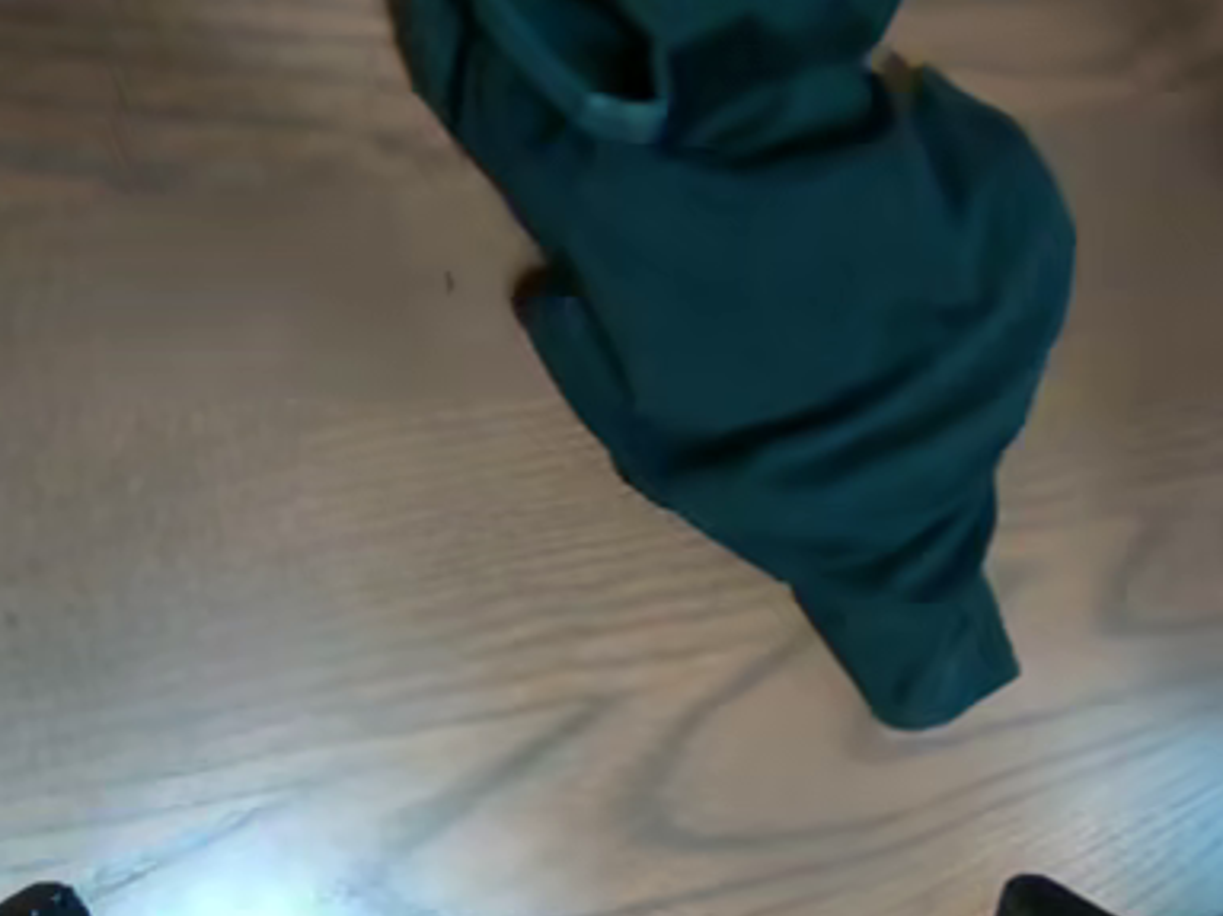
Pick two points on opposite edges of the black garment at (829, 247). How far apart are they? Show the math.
Physical size ≈ 17.2 cm
Endpoints: (590, 425), (1006, 118)
Size in the image = √((1006 − 590)² + (425 − 118)²) = 517 px
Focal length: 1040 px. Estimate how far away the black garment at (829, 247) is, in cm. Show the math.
Depth = focal length × physical size ÷ size in the image = 1040 × 17.2 ÷ 517 = 34.6 cm
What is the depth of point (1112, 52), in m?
0.445
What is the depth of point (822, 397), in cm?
33.5
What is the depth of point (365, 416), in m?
0.319
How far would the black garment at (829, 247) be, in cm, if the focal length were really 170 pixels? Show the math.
Depth = focal length × physical size ÷ size in the image = 170 × 17.2 ÷ 517 = 5.7 cm
